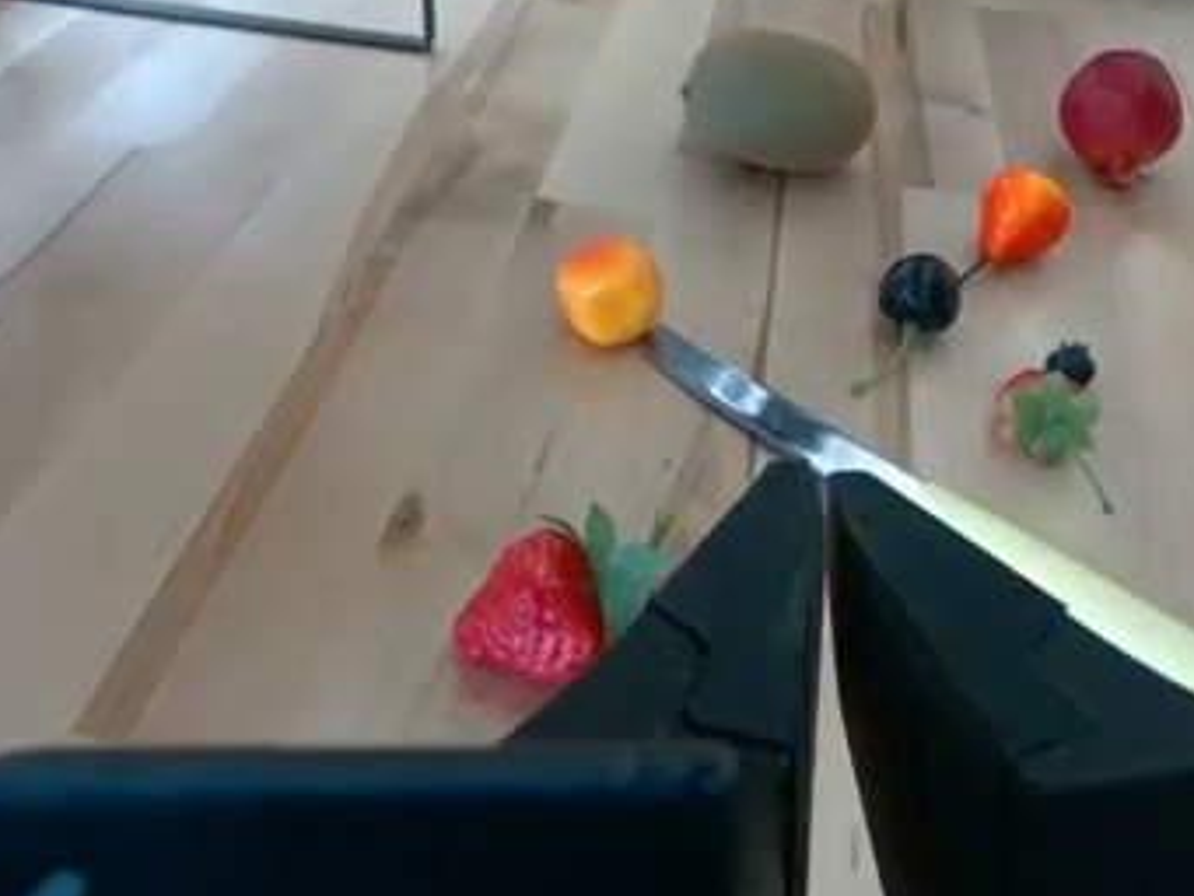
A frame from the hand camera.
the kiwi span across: 4.9 cm
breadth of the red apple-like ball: 4.7 cm
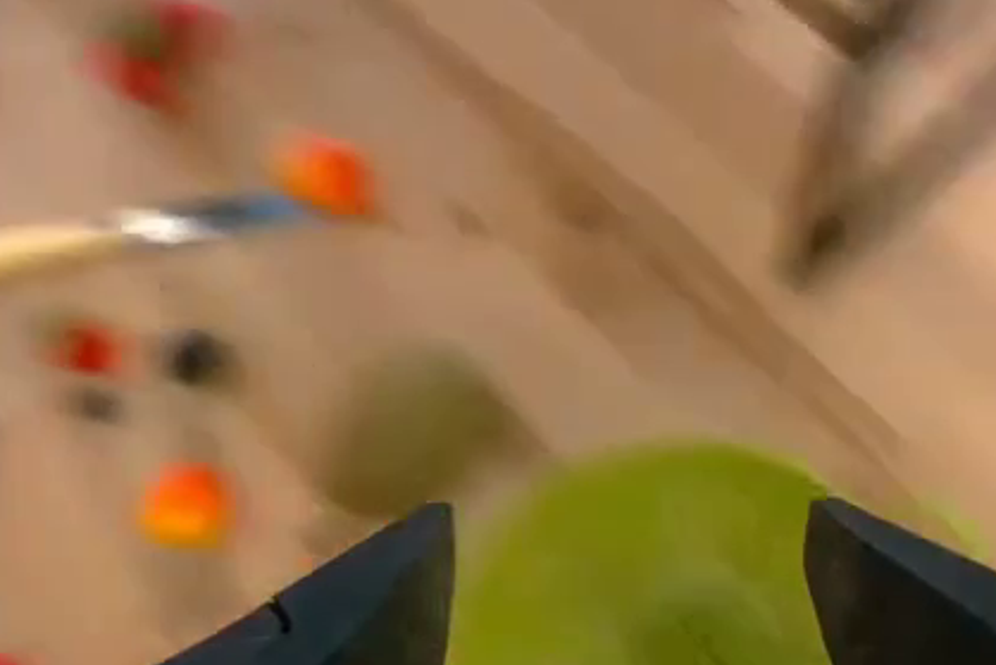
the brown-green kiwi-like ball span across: 8.0 cm
